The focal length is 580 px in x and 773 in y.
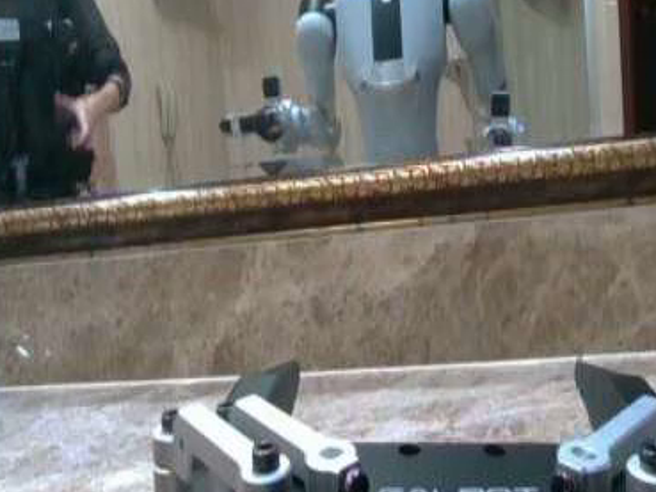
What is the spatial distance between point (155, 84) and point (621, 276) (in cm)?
240.9

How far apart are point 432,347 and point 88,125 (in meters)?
1.39

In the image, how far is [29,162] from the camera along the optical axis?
5.683 feet

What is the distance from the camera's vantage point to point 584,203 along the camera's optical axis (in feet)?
1.95

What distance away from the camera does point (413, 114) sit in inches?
56.32

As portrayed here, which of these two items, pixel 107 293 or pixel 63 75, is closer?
pixel 107 293

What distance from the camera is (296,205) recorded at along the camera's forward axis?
26.94 inches

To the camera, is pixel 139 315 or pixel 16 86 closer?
pixel 139 315

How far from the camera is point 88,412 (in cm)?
72.5

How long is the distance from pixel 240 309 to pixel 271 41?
239.0 cm

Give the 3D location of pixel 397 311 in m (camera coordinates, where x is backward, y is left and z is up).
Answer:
(-0.666, -0.081, -0.056)

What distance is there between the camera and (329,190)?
664mm

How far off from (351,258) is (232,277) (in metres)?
0.15

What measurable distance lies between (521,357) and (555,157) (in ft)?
0.56

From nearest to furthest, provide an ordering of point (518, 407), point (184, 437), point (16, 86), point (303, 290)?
1. point (184, 437)
2. point (518, 407)
3. point (303, 290)
4. point (16, 86)

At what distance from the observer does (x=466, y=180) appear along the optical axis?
619 millimetres

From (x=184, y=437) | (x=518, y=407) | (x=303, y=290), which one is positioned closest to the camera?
(x=184, y=437)

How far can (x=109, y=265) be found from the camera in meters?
0.78

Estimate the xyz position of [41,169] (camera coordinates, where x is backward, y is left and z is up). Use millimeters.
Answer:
(-1754, 798, 167)

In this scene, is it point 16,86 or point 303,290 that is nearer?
point 303,290

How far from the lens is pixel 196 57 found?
117.34 inches

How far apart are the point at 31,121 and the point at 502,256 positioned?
1.53m

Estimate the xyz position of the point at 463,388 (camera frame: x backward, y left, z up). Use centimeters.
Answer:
(-60.0, -14.2, -11.1)
